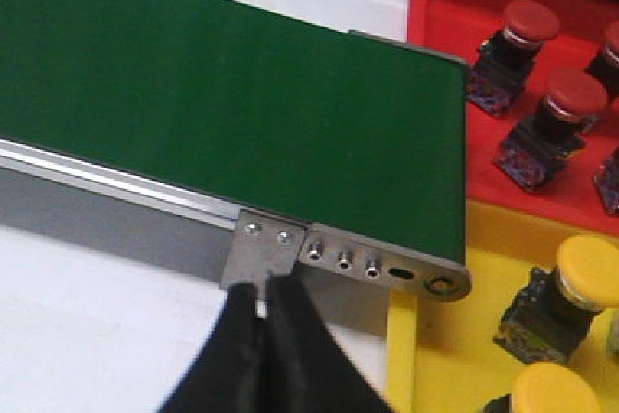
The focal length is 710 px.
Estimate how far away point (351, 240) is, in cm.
32.9
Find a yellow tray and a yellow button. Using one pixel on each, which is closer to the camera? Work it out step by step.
Yellow tray: pixel (446, 368), depth: about 37.2 cm
Yellow button: pixel (556, 412), depth: about 28.5 cm
Depths: 28.5 < 37.2
Closer: yellow button
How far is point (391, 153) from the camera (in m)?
0.374
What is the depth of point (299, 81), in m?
0.399
